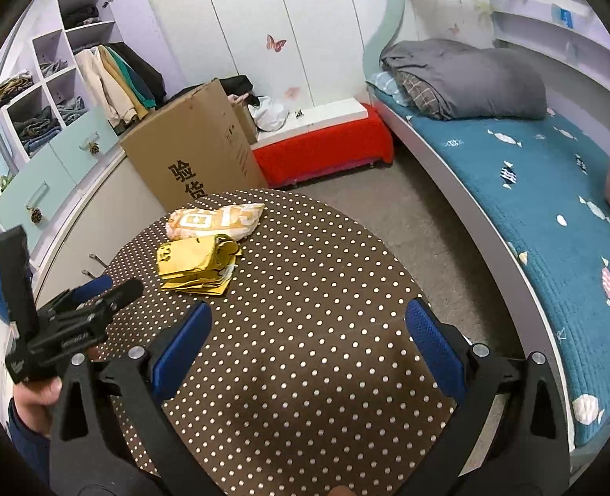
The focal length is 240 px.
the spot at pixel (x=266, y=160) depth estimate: 127.0 centimeters
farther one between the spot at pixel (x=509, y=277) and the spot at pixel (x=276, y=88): The spot at pixel (x=276, y=88)
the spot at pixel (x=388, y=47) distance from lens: 101.4 centimeters
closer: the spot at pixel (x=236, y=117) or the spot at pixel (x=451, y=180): The spot at pixel (x=451, y=180)
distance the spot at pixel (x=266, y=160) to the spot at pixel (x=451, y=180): 96.1 centimeters
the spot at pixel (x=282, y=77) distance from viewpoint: 121.0 centimeters
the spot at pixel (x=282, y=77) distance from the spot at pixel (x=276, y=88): 8.5 centimeters
